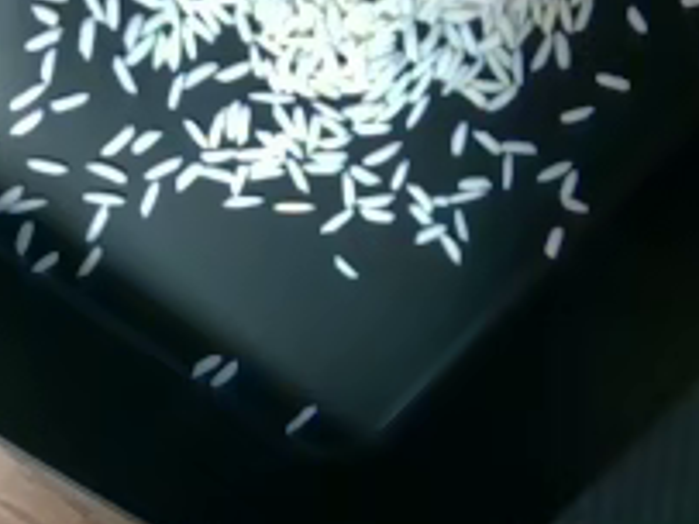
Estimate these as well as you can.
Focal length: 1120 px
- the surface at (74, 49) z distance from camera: 17.7 centimeters.
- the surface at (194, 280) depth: 19.8 centimeters.
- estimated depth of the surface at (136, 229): 19.2 centimeters.
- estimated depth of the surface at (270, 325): 20.5 centimeters.
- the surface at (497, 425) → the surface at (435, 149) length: 5.2 centimeters.
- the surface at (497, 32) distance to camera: 19.2 centimeters.
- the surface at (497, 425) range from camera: 20.9 centimeters.
